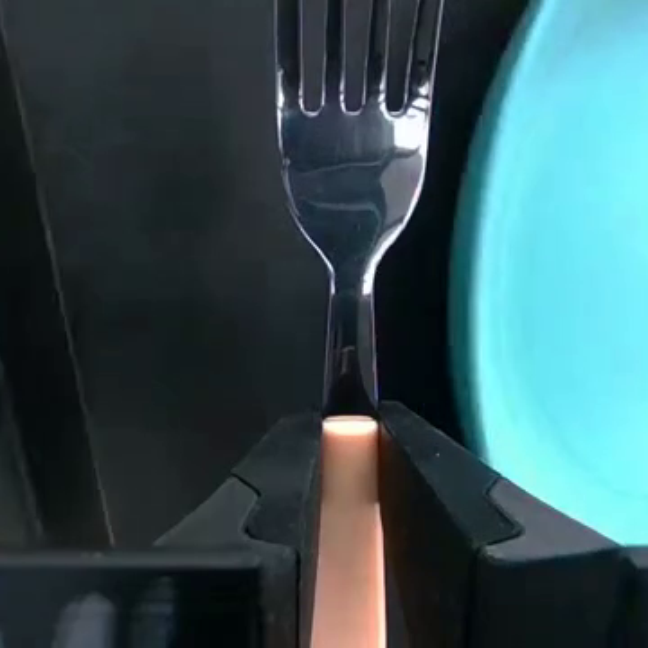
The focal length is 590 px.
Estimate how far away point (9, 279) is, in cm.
11.5
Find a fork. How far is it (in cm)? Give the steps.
Location: (353, 146)
Endpoints: (359, 74), (359, 413)
Size in pixels = 413 - 74 = 339 px
Real size ~ 5.6 cm
Distance = focal length * real size / size in pixels = 590 * 5.6 / 339 = 9.7 cm
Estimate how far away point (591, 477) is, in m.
0.19
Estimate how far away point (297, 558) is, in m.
0.06
